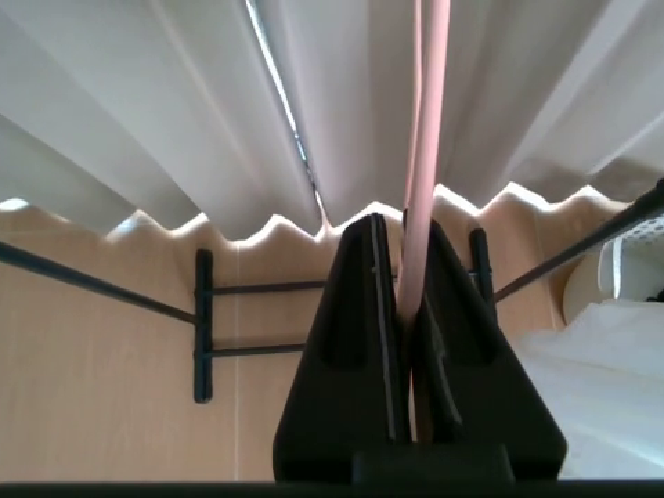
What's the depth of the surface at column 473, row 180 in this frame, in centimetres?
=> 100.5 cm
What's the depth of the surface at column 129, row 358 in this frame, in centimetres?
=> 120.0 cm
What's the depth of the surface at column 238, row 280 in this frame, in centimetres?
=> 123.2 cm
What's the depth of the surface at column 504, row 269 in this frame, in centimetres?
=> 114.6 cm
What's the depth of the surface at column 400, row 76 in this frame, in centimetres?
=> 66.7 cm
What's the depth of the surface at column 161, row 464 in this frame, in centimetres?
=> 111.4 cm
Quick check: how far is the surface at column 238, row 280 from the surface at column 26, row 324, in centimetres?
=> 58.8 cm
